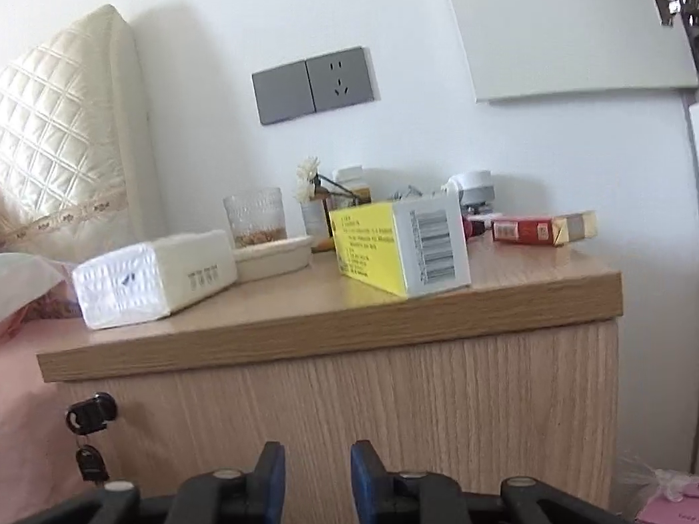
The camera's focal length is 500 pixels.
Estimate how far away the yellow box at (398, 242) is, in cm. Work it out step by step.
Real size ≈ 4.9 cm
Endpoints: (393, 202), (407, 296)
Size in pixels = √((407 - 393)² + (296 - 202)²) = 95 px
Distance = focal length × real size / size in pixels = 500 × 4.9 / 95 = 25.8 cm
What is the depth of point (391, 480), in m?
0.10
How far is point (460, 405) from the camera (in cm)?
27.6
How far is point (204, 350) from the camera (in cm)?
29.9
